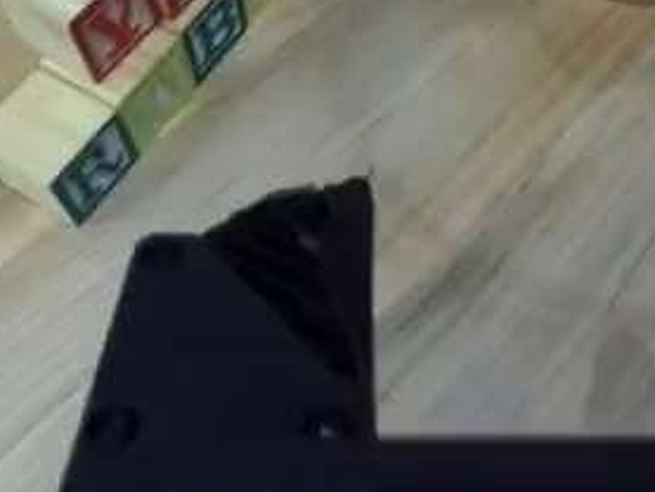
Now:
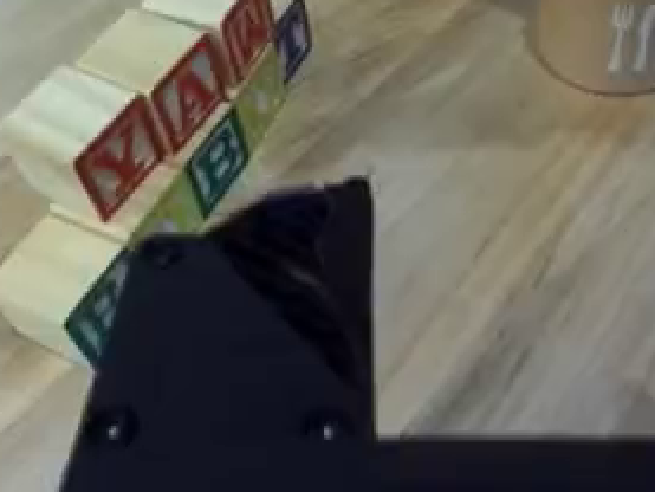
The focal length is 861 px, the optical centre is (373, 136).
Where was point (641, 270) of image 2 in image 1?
[628, 187]
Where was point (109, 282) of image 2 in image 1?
[96, 150]
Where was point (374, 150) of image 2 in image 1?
[376, 32]
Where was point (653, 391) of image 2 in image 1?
[623, 304]
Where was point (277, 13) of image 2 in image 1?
out of view
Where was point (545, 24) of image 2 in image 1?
out of view
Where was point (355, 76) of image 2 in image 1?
out of view
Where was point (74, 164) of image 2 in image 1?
[69, 25]
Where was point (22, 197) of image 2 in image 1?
[12, 41]
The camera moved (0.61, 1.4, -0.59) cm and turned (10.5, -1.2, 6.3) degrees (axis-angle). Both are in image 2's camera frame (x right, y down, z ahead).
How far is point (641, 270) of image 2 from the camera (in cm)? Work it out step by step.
Match in image 1: (628, 187)
Lens distortion: small
Corrected for the turn = (628, 187) rotated by (-10.5, 1.2, -6.3) degrees = (668, 319)
Disparity in y = 319 - 270 = 49 px
Pixels from centre = 319 - 136 = 183 px
Depth = (focal length * move down - pixels from centre * move ahead) / disparity = (861 * 1.4 - 183 * (-0.59)) / 49 = (1205.4 - (-107.97)) / 49 = 1313.37 / 49 = 26.8 cm
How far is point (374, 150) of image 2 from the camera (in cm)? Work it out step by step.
Match in image 1: (376, 32)
Lens distortion: small
Corrected for the turn = (376, 32) rotated by (-10.5, 1.2, -6.3) degrees = (391, 189)
Disparity in y = 189 - 150 = 39 px
Pixels from centre = 189 - 136 = 53 px
Depth = (focal length * move down - pixels from centre * move ahead) / disparity = (861 * 1.4 - 53 * (-0.59)) / 39 = (1205.4 - (-31.27)) / 39 = 1236.67 / 39 = 31.7 cm
